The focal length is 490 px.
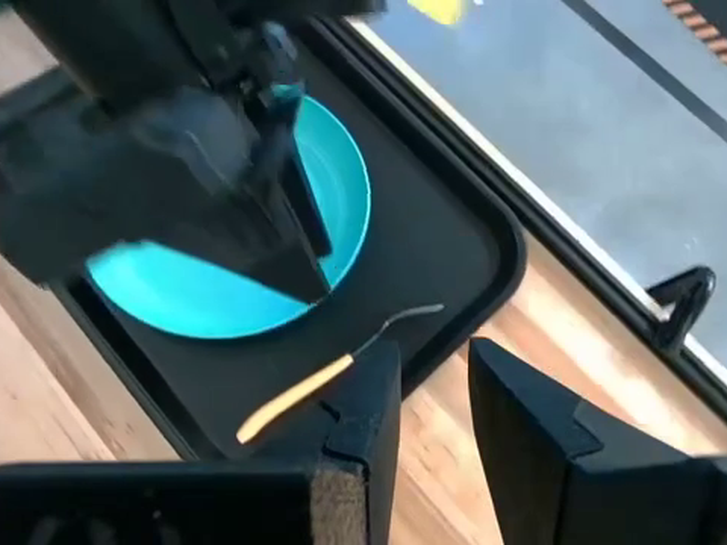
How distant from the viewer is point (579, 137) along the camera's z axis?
152.8cm

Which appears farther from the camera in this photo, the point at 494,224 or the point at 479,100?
the point at 479,100

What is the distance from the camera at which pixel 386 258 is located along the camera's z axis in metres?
0.465

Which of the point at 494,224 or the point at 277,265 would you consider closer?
the point at 277,265

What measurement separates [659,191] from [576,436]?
1.703m

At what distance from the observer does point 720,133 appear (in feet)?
5.130

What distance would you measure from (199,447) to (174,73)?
32.4cm

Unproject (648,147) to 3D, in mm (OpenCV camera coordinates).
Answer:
(926, -405, 1532)

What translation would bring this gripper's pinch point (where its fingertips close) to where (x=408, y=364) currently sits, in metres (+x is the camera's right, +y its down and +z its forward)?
(0.023, 0.062, 0.323)

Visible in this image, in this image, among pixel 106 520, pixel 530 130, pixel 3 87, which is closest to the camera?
pixel 106 520

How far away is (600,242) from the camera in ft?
4.634

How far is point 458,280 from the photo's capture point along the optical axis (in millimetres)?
461

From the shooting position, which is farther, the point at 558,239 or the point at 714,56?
the point at 714,56

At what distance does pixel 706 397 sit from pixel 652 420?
0.185ft

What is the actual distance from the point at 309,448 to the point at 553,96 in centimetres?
174.8

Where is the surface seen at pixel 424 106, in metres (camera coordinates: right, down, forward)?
(0.064, -0.170, 0.502)

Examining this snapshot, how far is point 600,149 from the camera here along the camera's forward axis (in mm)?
1520

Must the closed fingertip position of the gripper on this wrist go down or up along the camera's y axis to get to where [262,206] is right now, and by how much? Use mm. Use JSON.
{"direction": "up", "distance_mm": 42}

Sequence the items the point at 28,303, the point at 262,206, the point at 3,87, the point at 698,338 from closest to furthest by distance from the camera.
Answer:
1. the point at 262,206
2. the point at 28,303
3. the point at 3,87
4. the point at 698,338

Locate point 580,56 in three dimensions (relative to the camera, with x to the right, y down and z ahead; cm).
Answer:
(74.6, -74.0, 163.4)

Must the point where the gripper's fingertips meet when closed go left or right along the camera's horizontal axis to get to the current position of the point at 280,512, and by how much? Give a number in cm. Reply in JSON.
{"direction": "left", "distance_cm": 2.3}

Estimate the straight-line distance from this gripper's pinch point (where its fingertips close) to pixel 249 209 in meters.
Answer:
0.098

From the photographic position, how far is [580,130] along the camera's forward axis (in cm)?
153.7

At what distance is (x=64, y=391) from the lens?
1.365ft

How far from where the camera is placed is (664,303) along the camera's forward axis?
46.1 centimetres

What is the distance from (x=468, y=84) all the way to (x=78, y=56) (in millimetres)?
1583

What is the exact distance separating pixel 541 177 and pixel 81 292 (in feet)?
4.397
